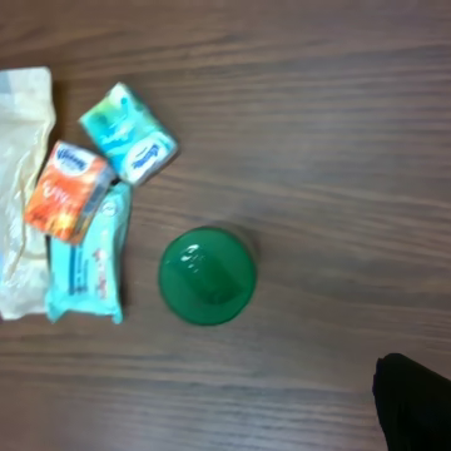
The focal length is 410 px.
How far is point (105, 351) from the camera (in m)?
0.38
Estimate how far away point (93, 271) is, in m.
0.35
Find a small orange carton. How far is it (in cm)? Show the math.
Location: (78, 174)
Edges: (48, 233), (89, 152)
Span in pixels = √((89 - 48)² + (233 - 152)²) = 91 px
Actual span ≈ 7.3 cm
Distance = focal length × actual span / span in pixels = 410 × 7.3 / 91 = 32.9 cm
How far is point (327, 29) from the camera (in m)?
0.33
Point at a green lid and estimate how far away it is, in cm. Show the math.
Location: (206, 276)
Edges: (207, 227), (207, 325)
Span in pixels = 325 - 227 = 98 px
Actual span ≈ 6.5 cm
Distance = focal length × actual span / span in pixels = 410 × 6.5 / 98 = 27.2 cm
